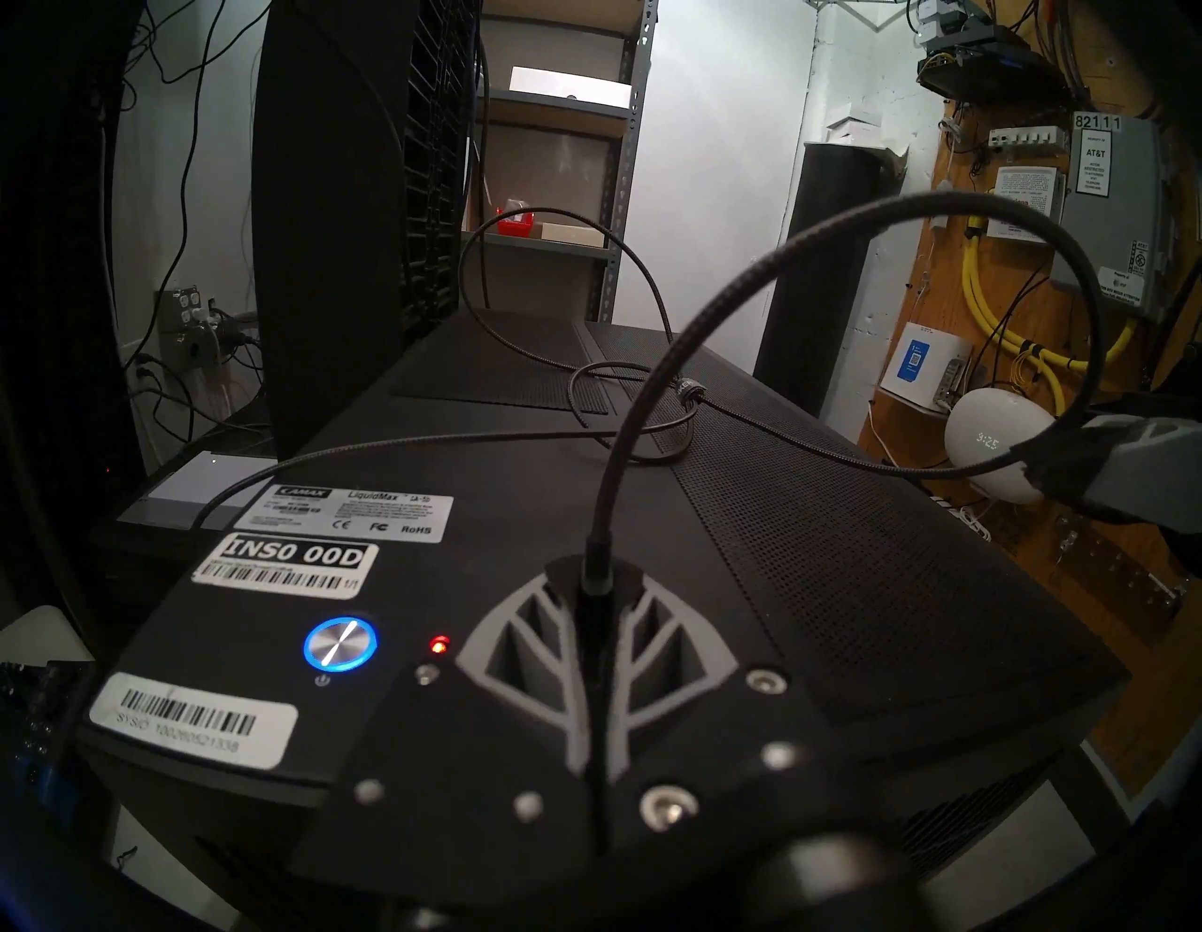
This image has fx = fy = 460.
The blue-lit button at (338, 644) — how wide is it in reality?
1.8 centimeters.
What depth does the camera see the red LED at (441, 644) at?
11.2 centimeters.
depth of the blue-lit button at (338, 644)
10.6 centimeters.
